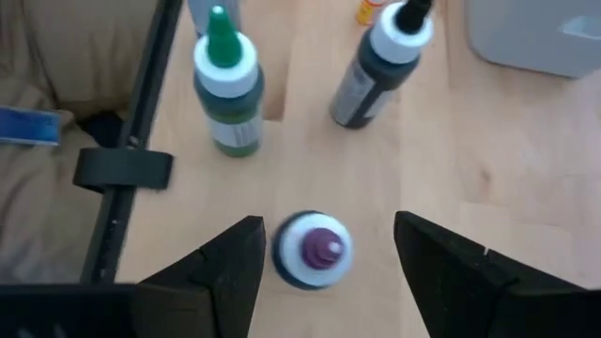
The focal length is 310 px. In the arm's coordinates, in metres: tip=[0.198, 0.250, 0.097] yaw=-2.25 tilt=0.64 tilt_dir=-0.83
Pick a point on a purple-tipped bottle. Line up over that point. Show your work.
Purple-tipped bottle: at (314, 247)
Spot straight below the gripper: (330, 222)
Gap right in the picture ≈ -0.006 m
Gap up in the picture ≈ -0.009 m
Picture right, in the arm's axes = (cos(yaw), sin(yaw)) = (cos(-2.25), sin(-2.25)) = (-0.628, -0.778)
Picture up, in the arm's axes = (-sin(yaw), cos(yaw)) = (0.778, -0.628)
Move = gap right × picture right + gap up × picture up = -0.006 × (-0.628, -0.778) + (-0.009) × (0.778, -0.628) = (-0.003, 0.010) m
Target = tip + move = (0.198, 0.250) + (-0.003, 0.010) = (0.195, 0.260) m
Length of the move = √((-0.003)² + 0.010²) = 0.010 m
Lined up before moving (within 0.02 m)? 0.010 < 0.02, so yes
